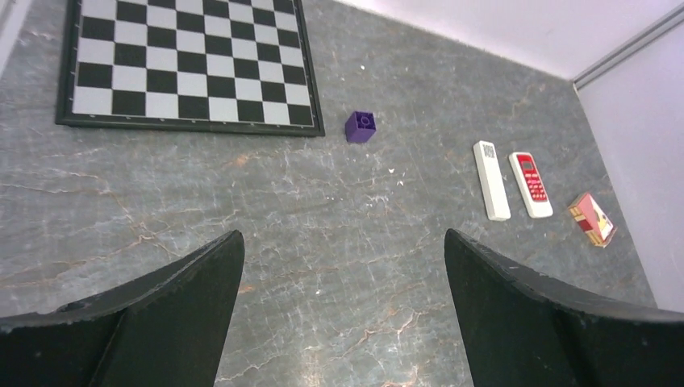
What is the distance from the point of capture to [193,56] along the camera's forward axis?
0.469 m

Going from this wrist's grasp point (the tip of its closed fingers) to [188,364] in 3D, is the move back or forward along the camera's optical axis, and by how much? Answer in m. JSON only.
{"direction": "back", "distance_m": 0.054}

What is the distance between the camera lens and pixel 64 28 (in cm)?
41.5

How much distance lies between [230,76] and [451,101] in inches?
16.47

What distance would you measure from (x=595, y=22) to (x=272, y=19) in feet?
2.356

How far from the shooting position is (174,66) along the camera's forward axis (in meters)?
0.452

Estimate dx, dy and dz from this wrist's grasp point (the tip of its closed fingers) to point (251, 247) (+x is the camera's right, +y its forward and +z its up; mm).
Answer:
(-116, 277, -46)

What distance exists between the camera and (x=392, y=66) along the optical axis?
651 millimetres

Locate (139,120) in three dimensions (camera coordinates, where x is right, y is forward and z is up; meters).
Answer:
(-0.245, 0.409, 0.087)

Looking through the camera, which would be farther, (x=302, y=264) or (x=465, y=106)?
(x=465, y=106)

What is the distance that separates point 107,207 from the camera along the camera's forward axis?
1.249 ft

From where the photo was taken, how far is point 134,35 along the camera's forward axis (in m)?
0.446

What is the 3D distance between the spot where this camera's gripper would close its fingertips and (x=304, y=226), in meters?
0.320

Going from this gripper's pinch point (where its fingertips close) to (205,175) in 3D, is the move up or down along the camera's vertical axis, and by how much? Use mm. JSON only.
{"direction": "up", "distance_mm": 43}

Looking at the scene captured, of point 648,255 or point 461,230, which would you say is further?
point 648,255

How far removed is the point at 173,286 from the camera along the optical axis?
8.8 centimetres

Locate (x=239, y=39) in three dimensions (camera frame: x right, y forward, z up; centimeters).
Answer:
(-15.8, 51.0, 22.9)

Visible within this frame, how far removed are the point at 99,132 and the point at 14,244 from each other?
14.4cm

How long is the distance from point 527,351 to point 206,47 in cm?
52.6

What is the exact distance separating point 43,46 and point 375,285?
0.507 m

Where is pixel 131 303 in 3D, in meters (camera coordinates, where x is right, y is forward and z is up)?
(-0.046, 0.074, -0.023)

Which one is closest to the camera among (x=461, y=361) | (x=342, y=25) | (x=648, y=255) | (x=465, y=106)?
(x=461, y=361)

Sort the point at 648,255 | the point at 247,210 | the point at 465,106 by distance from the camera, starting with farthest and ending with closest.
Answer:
1. the point at 648,255
2. the point at 465,106
3. the point at 247,210

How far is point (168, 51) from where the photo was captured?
0.457 m

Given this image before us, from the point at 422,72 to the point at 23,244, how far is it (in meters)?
0.642

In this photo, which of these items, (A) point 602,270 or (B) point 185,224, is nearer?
(B) point 185,224

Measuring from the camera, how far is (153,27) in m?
0.461
